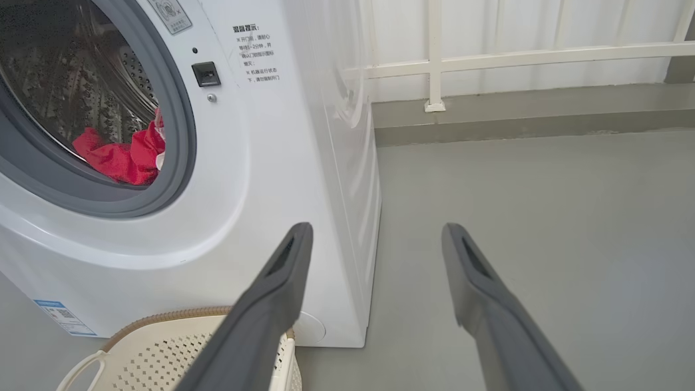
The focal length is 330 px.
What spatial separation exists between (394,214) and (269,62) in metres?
0.555

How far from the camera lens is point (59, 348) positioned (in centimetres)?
63.5

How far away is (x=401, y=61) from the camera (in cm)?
102.6

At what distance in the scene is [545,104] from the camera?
0.980 meters

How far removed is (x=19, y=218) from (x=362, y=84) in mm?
529

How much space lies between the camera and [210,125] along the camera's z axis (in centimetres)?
33.0

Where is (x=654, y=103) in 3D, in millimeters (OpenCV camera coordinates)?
(882, -263, 868)

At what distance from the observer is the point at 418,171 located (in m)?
0.902

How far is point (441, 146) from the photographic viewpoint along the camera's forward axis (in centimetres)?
99.1

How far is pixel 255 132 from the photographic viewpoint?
0.306m

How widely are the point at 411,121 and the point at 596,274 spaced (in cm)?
62.6

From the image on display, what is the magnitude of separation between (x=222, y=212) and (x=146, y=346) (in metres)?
0.265

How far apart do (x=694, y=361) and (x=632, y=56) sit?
903 mm

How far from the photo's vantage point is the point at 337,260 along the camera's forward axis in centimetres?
39.3

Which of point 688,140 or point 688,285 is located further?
point 688,140

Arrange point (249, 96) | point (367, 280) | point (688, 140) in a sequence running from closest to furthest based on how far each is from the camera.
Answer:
1. point (249, 96)
2. point (367, 280)
3. point (688, 140)

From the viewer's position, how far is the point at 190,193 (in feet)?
1.275

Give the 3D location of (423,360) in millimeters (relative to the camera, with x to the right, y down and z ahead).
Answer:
(112, 245, 489)

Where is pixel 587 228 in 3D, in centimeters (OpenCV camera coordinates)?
(48.0, 6.8, 63.2)

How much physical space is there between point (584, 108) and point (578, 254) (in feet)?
1.836

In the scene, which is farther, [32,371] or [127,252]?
[32,371]

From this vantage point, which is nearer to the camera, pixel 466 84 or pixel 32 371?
pixel 32 371

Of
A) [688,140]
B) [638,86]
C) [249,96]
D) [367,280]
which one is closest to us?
[249,96]
